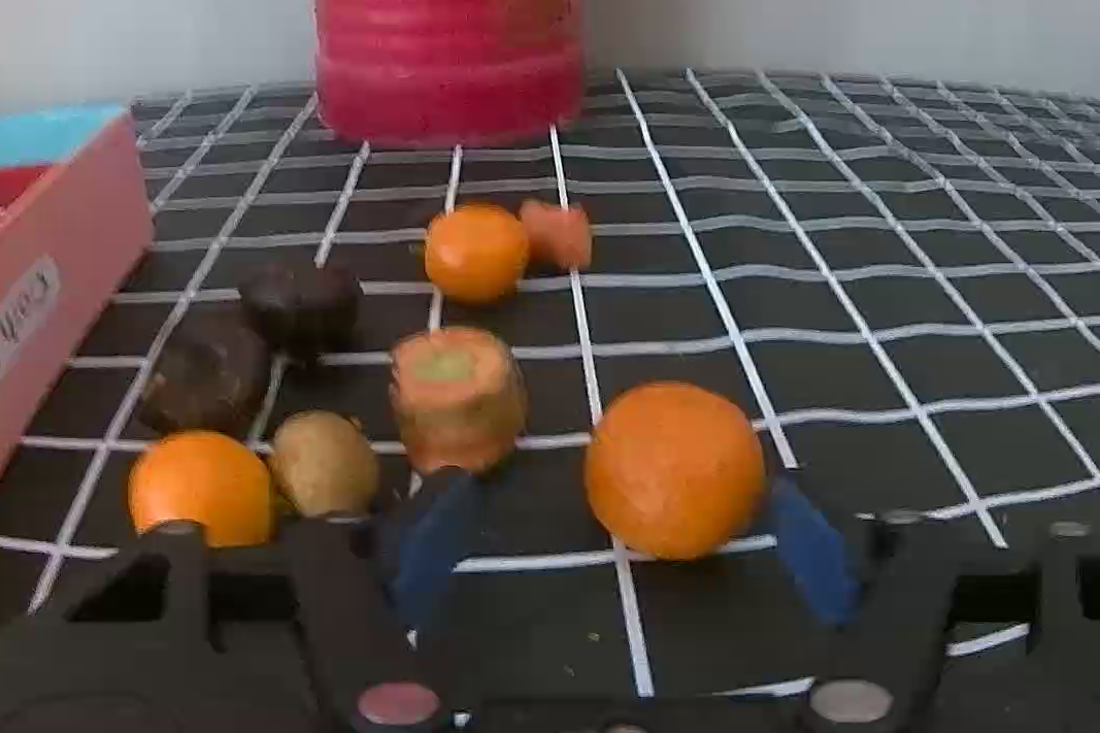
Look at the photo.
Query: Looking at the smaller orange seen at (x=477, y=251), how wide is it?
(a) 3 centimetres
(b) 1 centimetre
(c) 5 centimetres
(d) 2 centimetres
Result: (a)
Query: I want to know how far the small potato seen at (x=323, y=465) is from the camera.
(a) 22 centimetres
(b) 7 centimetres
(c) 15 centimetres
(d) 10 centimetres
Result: (c)
